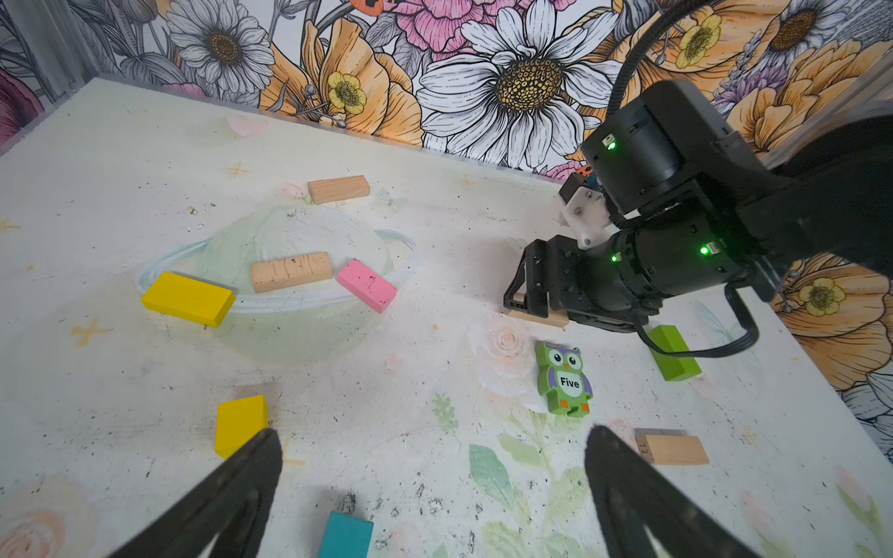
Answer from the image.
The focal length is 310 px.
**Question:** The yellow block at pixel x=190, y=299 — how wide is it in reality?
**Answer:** approximately 34 millimetres

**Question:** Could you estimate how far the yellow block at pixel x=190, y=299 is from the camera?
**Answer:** approximately 276 millimetres

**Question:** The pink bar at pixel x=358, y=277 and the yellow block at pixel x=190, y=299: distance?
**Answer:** approximately 146 millimetres

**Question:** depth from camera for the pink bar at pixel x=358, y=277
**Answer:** approximately 338 millimetres

